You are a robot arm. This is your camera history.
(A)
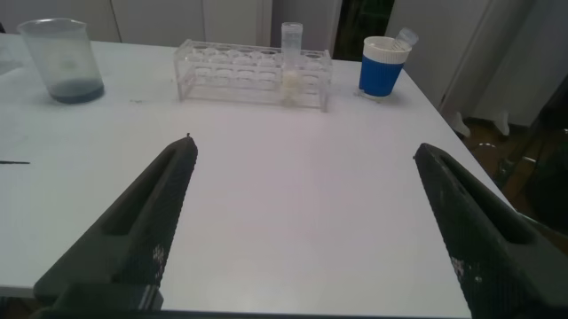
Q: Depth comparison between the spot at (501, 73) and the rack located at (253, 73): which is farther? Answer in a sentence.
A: The spot at (501, 73) is further.
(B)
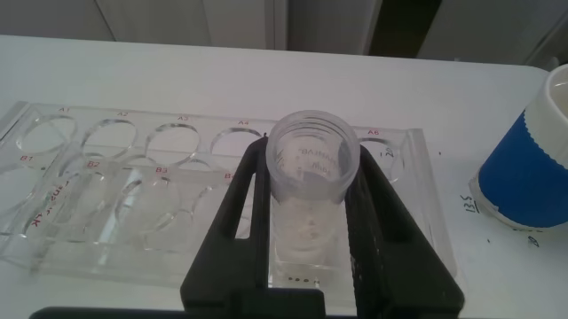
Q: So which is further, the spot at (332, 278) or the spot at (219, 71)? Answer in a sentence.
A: The spot at (219, 71), it's more distant.
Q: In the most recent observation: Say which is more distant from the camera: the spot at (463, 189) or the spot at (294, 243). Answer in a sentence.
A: That's the spot at (463, 189).
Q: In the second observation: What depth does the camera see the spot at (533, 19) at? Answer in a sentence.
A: It's 1.02 metres away.
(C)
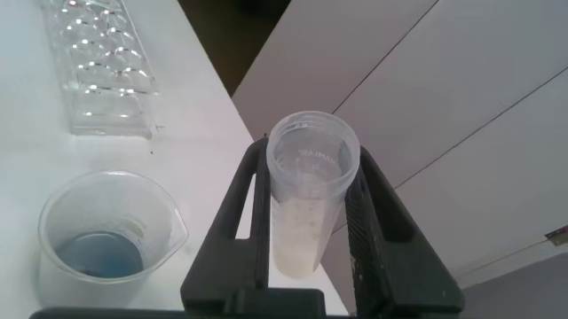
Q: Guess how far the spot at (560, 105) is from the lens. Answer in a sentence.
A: I'd say 0.68 metres.
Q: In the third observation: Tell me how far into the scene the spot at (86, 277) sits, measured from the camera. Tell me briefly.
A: Looks like 0.16 metres.
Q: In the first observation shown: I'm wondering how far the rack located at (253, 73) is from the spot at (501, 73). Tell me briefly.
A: Roughly 1.80 metres in a straight line.
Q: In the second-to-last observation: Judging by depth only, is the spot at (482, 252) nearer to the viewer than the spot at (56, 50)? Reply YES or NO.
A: YES
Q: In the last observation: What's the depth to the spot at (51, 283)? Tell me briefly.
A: 0.22 metres or so.
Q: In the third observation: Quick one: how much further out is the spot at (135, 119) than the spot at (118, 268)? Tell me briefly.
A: Around 0.10 metres, I think.
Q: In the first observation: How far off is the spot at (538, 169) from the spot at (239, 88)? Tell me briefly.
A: Somewhere around 1.50 metres.
